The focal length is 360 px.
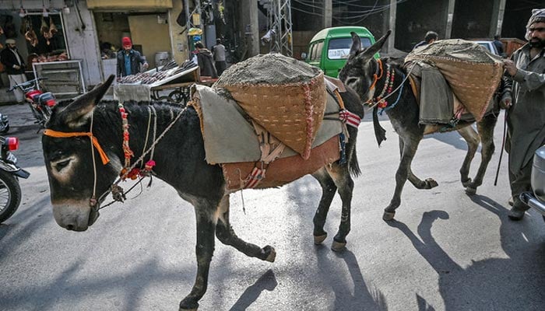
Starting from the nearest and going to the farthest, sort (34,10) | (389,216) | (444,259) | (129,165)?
(129,165), (444,259), (389,216), (34,10)

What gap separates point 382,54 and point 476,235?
50.5 ft

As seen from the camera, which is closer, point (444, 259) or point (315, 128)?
point (315, 128)

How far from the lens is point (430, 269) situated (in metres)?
2.95

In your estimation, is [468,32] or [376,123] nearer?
[376,123]

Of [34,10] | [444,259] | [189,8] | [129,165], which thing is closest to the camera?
[129,165]

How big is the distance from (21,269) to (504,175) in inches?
222

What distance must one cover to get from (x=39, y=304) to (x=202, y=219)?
1433 millimetres

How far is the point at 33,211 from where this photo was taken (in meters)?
4.14

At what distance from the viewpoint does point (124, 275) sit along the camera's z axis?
296 centimetres

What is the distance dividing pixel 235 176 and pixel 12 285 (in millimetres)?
2123

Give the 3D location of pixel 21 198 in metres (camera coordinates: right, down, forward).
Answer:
(-3.04, 0.52, 4.34)

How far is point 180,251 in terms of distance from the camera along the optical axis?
3.28m

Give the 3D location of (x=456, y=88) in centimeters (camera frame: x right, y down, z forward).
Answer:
(183, -67, 356)

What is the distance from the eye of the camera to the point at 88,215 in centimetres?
221

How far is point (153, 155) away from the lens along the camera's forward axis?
231cm

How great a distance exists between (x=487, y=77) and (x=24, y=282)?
4492mm

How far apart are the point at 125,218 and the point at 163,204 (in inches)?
18.6

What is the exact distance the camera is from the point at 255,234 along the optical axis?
3.53 meters

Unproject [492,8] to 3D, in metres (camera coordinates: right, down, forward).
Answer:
(12.03, -8.03, 19.59)

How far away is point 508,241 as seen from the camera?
10.8ft

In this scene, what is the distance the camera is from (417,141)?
3707 millimetres
